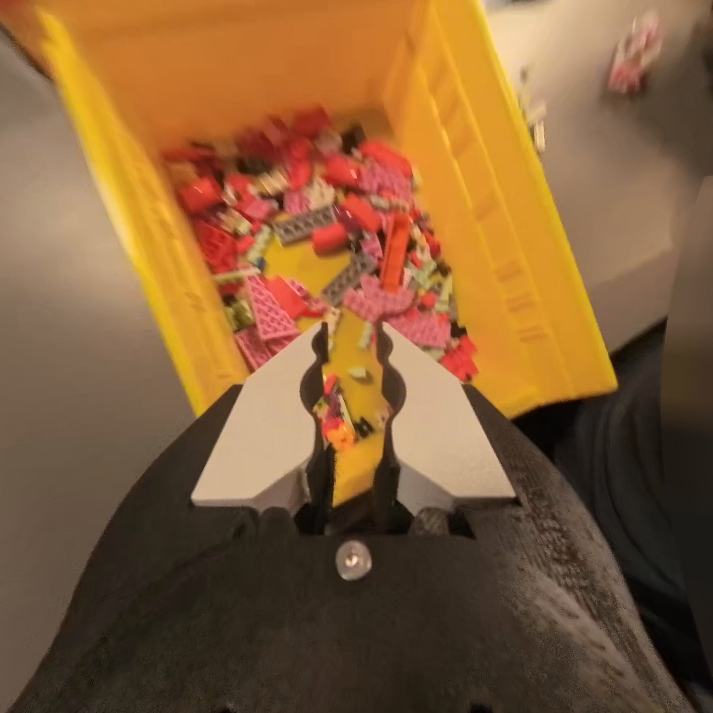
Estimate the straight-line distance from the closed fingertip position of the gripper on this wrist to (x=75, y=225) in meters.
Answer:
0.22

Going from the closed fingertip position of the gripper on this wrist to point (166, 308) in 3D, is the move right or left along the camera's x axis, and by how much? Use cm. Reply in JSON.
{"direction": "left", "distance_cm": 8.4}

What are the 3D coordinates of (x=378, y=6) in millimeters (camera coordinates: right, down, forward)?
(14, -218, 186)

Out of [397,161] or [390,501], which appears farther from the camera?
[397,161]

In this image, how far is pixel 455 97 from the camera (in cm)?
19.3

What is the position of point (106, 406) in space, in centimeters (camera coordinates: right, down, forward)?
(-17.8, 3.5, 21.4)

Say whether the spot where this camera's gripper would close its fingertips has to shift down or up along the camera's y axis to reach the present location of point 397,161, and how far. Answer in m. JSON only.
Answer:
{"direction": "up", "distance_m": 0.146}

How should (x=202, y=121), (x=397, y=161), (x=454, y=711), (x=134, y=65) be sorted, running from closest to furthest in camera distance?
(x=454, y=711) → (x=134, y=65) → (x=202, y=121) → (x=397, y=161)

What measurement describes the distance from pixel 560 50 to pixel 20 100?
1.520 ft

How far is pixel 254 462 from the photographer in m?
0.07

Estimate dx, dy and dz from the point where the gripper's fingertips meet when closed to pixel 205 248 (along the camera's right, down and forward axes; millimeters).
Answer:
(-110, -64, 66)

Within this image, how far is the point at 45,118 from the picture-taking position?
8.35 inches

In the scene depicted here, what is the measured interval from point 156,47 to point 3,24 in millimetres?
101

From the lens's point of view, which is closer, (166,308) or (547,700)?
(547,700)

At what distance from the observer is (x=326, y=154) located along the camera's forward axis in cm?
24.3

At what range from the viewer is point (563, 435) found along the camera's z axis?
392mm

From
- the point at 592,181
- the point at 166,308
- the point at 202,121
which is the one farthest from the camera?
the point at 592,181

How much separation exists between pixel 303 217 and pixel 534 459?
0.746ft

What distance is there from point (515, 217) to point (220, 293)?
0.21 metres

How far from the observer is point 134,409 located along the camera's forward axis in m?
0.22

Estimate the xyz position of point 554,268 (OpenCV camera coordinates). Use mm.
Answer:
(117, -52, 176)

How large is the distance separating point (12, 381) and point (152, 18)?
0.23 meters

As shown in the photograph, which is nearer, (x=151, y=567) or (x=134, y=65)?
(x=151, y=567)

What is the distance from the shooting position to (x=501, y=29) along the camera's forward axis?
0.938ft

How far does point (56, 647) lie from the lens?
0.04 metres

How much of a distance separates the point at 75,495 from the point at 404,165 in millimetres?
351

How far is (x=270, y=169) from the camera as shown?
9.19 inches
